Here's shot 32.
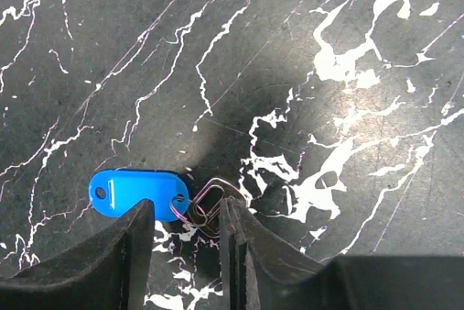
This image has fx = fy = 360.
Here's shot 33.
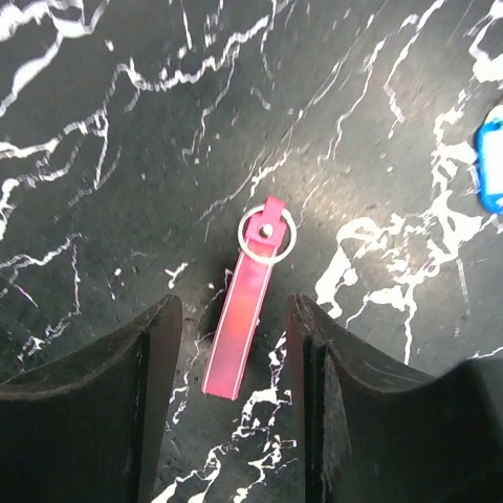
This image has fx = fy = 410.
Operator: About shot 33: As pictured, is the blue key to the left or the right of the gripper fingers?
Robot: right
